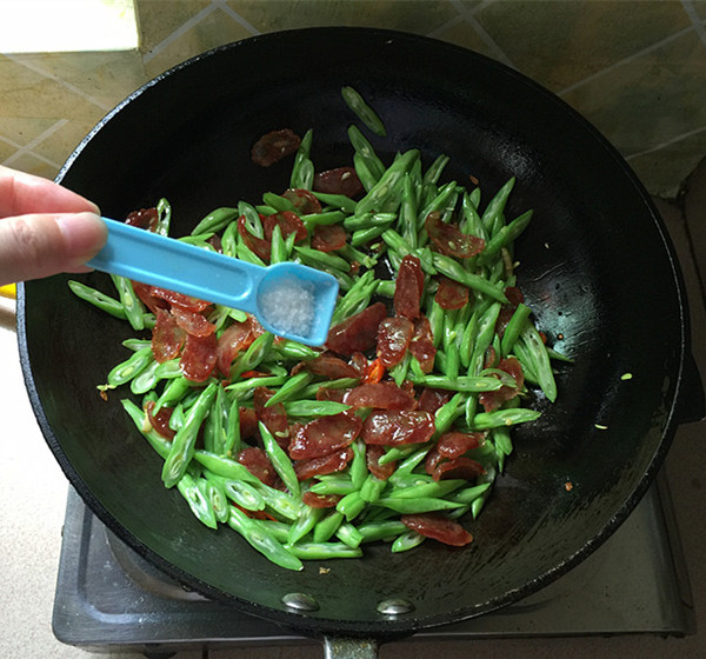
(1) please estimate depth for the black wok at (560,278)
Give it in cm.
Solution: 57.6
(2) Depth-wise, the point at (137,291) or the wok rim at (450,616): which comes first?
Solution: wok rim at (450,616)
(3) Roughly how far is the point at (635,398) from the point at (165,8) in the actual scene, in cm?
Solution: 29.4
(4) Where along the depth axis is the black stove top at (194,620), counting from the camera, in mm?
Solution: 525
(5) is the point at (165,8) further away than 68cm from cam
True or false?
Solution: False.
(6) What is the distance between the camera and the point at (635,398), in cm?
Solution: 52.6
